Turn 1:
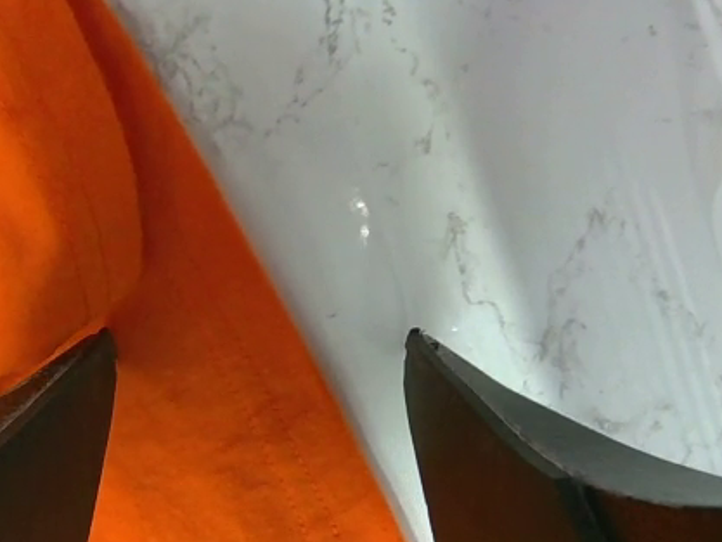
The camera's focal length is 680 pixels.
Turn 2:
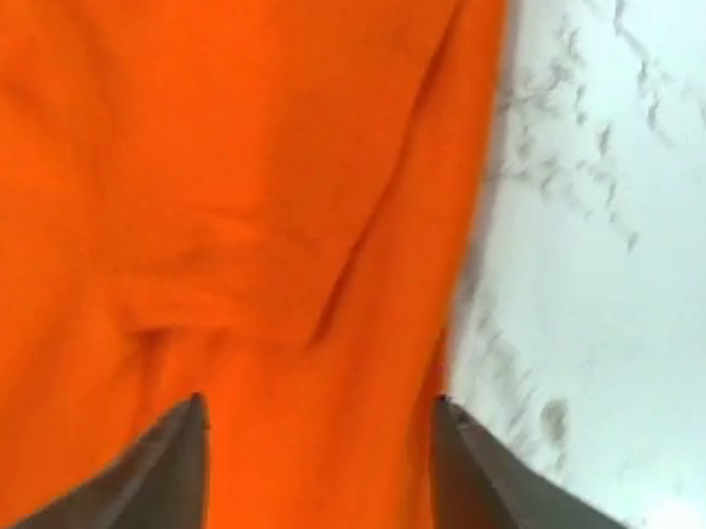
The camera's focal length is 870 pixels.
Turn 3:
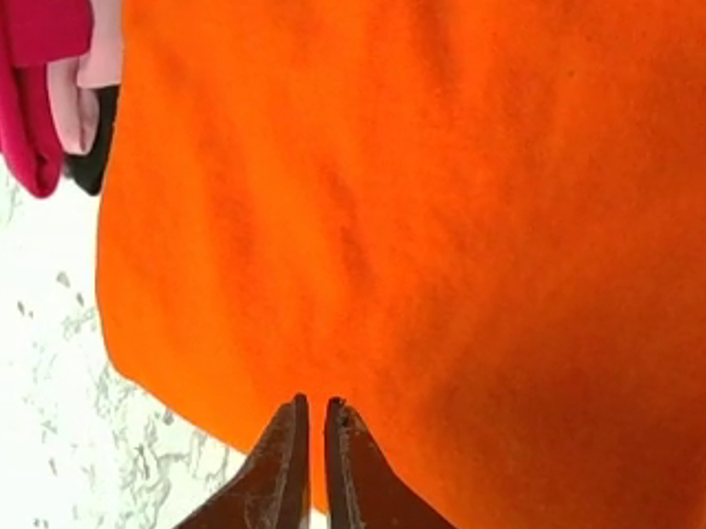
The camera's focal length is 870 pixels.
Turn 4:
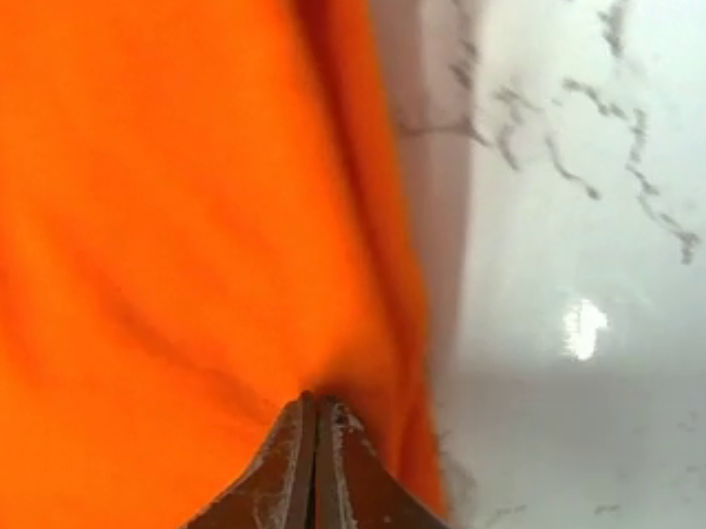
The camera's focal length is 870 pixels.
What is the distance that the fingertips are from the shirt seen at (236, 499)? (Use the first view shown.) 1.5in
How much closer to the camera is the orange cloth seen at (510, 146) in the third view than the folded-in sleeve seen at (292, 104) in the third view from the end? 5.3in
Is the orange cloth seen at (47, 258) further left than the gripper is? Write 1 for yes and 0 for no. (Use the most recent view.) 1
